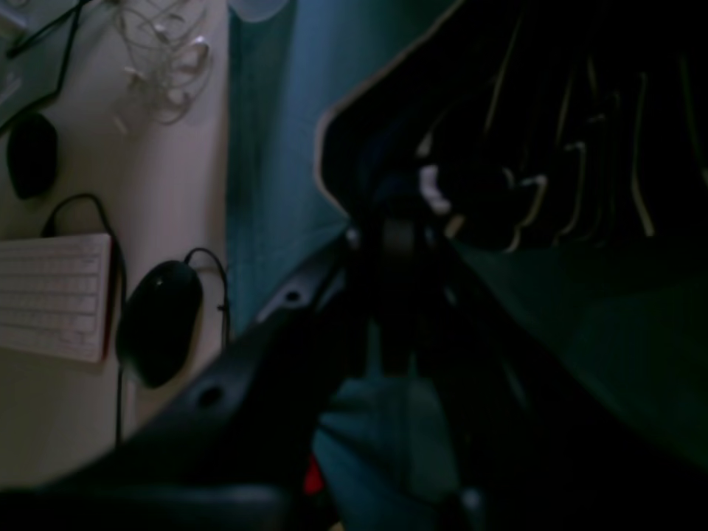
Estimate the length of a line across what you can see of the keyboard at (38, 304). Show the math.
True span ≈ 12.6 cm
Edges: (35, 353), (43, 238)
Span in pixels = √((43 − 35)² + (353 − 238)²) = 115 px
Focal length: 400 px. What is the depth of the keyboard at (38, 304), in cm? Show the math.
Distance from the camera = focal length × true span / span in pixels = 400 × 12.6 / 115 = 43.8 cm
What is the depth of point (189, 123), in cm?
38.7
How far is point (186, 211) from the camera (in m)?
0.365
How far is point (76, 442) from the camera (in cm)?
38.4
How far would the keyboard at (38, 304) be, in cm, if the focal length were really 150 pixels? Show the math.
Distance from the camera = focal length × true span / span in pixels = 150 × 12.6 / 115 = 16.4 cm
